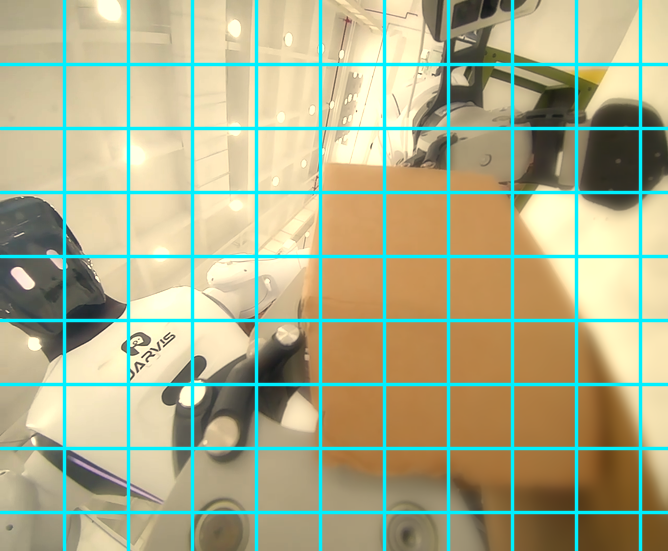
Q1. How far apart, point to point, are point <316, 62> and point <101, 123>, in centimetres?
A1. About 468.3 centimeters apart.

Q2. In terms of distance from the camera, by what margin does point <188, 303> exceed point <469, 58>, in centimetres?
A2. 22.1 centimeters farther.

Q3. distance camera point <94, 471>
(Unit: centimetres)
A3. Roughly 26.2 centimeters from the viewpoint.

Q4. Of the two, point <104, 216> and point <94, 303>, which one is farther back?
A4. Point <104, 216>, by depth.

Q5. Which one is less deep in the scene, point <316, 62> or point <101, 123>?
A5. Point <101, 123> is in front.

